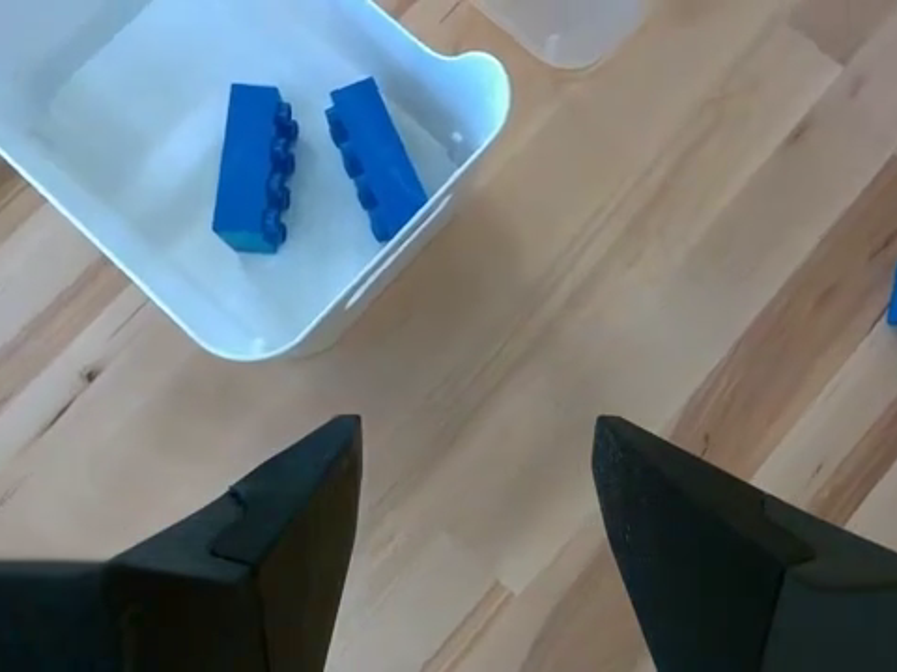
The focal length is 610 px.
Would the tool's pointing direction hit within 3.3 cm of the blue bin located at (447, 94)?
No

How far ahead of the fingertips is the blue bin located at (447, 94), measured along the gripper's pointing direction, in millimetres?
~169 mm

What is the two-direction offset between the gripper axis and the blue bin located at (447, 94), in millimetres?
Left 5 mm, then up 66 mm

